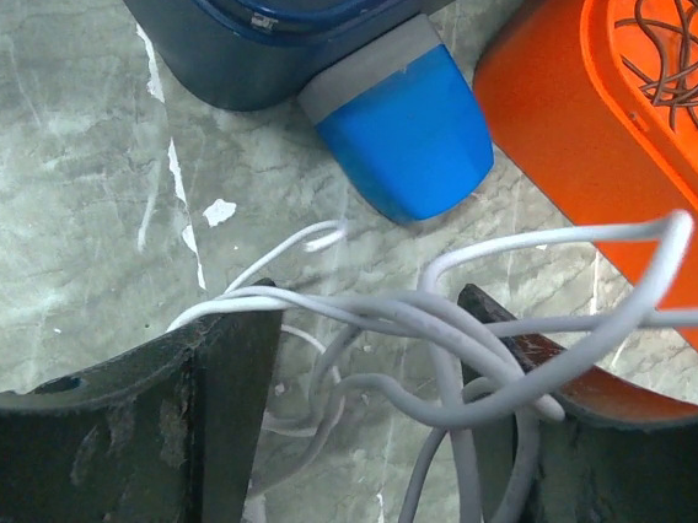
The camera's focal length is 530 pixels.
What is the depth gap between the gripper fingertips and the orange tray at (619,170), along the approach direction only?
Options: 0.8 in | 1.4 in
1.4 in
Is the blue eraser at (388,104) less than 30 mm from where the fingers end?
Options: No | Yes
No
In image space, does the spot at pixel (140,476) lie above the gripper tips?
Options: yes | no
no
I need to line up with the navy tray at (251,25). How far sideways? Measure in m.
0.020 m left
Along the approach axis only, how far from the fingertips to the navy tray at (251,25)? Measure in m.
0.013 m
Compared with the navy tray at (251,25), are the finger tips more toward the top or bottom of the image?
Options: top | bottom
bottom
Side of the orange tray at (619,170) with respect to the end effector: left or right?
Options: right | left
right
